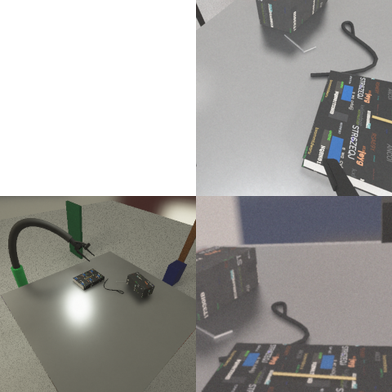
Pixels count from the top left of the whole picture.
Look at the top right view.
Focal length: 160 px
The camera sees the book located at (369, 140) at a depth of 175 millimetres.
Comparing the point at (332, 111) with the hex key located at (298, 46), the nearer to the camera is the point at (332, 111).
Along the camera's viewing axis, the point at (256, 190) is 171 millimetres out.
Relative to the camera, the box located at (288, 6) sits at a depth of 326 millimetres.
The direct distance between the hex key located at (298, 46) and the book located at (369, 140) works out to 227 millimetres.
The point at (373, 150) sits 169 millimetres from the camera.
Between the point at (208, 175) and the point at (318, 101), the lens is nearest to the point at (208, 175).
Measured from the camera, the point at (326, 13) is 421 millimetres away.
